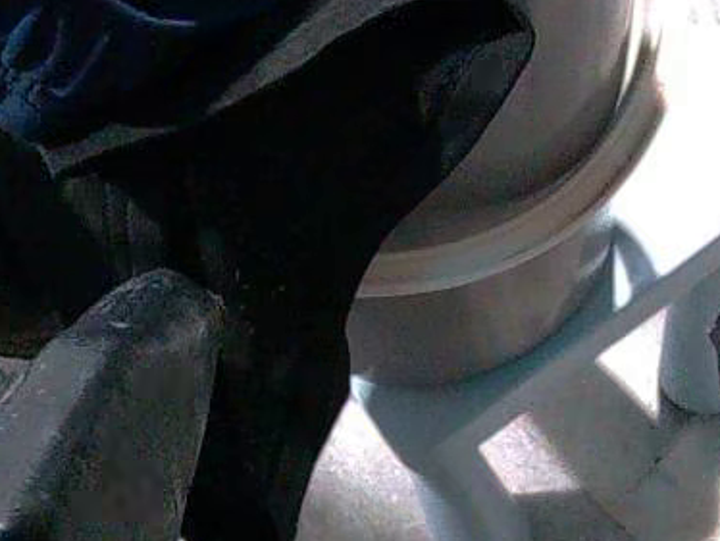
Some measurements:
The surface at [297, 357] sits 24.2 centimeters from the camera.
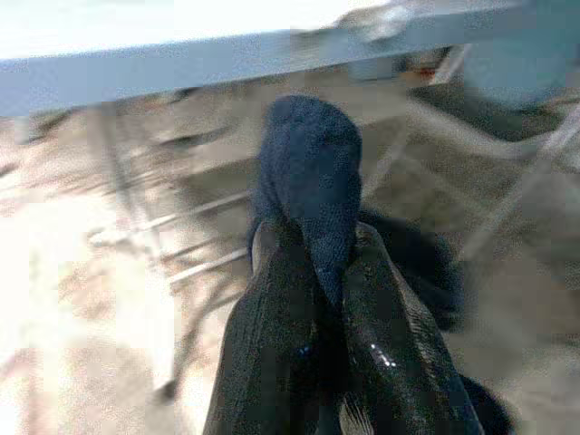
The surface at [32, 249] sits 106.4 centimeters from the camera.
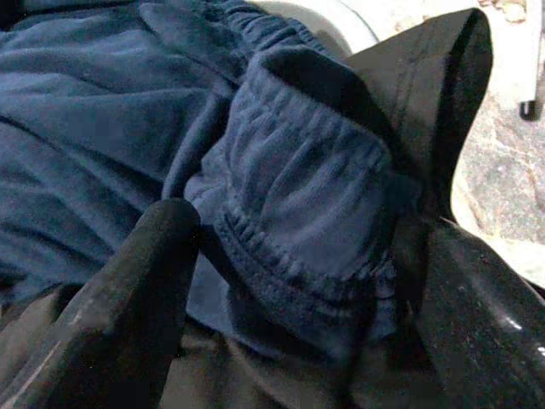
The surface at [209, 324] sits 10.7 centimeters from the camera.
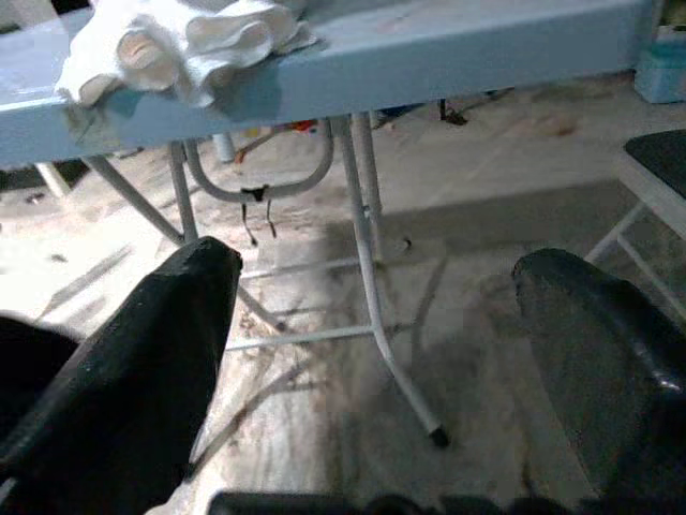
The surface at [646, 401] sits 6.0 centimeters from the camera.
